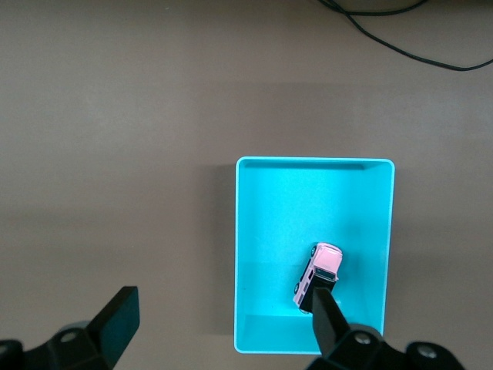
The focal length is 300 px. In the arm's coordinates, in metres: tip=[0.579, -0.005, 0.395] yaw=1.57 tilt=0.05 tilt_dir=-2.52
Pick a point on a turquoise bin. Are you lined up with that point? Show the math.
Turquoise bin: at (296, 203)
Where the gripper would land: (246, 202)
Error right in the picture ≈ 0.094 m
Error up in the picture ≈ -0.004 m
Picture right, in the arm's axes = (cos(yaw), sin(yaw)) = (cos(1.57), sin(1.57)) = (0.001, 1.000)
Picture up, in the arm's axes = (-sin(yaw), cos(yaw)) = (-1.000, 0.001)
Move = error right × picture right + error up × picture up = 0.094 × (0.001, 1.000) + (-0.004) × (-1.000, 0.001) = (0.004, 0.094) m
Goal = tip + move = (0.579, -0.005) + (0.004, 0.094) = (0.583, 0.089) m
Length of the move = √(0.004² + 0.094²) = 0.094 m
Lined up (within 0.02 m)? 0.094 ≥ 0.02, so no
